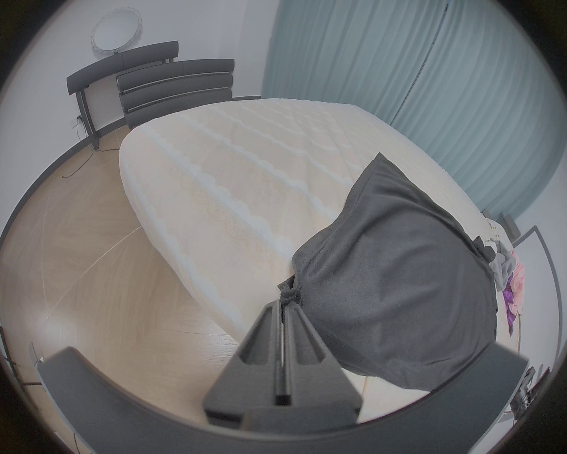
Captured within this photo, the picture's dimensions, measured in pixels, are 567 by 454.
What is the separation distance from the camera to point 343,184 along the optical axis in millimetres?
222

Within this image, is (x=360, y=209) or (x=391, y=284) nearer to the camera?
(x=391, y=284)

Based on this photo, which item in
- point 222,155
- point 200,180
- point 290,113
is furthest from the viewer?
point 290,113

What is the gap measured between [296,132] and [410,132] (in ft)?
4.859

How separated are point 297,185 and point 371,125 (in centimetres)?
76.9

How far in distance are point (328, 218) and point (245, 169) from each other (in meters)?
0.123

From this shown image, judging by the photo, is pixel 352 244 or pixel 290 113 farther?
pixel 290 113

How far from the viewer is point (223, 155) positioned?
0.653ft

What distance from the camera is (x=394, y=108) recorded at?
0.972 meters

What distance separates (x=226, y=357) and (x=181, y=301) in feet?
0.770

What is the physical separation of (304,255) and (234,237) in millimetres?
66

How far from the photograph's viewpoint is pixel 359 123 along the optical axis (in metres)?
0.544

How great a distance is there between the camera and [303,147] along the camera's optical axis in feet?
0.859

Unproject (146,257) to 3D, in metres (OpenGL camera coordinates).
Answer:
(-0.542, -0.122, -0.476)

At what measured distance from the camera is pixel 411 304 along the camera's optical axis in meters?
0.116

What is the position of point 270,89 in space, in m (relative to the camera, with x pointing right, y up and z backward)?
(-0.173, 1.892, -1.672)

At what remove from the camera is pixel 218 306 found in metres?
0.119

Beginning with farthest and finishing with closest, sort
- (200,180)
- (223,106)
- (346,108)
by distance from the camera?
(346,108), (223,106), (200,180)

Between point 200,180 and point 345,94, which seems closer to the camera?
point 200,180

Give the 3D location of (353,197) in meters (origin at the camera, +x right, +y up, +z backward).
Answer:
(0.099, 0.041, -0.201)

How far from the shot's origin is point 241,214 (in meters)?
0.153

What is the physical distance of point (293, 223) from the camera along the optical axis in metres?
0.161

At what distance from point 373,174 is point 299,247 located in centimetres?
21.9
